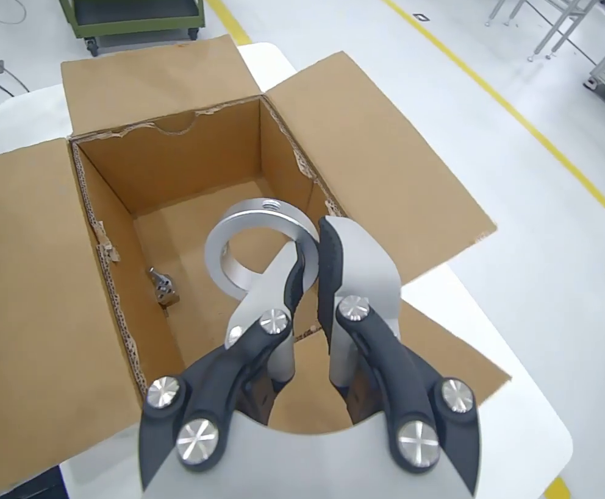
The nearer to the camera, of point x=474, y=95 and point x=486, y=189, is point x=486, y=189.
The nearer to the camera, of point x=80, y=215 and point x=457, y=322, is point x=80, y=215.
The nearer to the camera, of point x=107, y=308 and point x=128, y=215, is point x=107, y=308.
